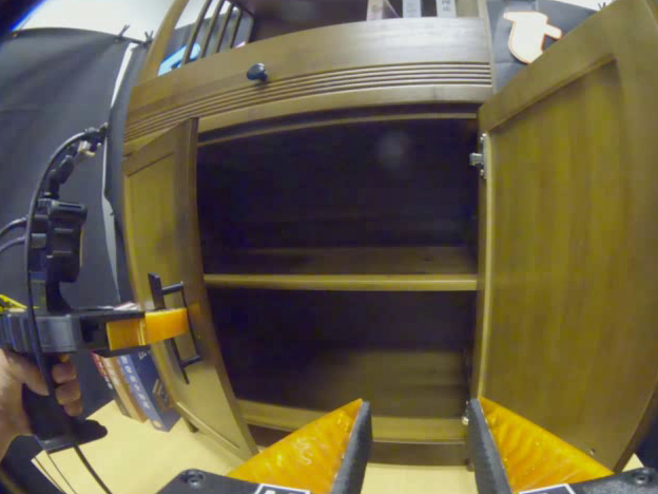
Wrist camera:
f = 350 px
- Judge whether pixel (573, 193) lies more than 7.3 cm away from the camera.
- yep
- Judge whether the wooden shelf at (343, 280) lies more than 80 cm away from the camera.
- nope
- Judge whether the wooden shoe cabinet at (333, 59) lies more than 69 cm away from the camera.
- nope
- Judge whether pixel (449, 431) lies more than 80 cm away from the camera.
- nope
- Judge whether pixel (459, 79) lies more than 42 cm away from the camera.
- nope
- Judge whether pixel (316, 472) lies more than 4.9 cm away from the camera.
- yep
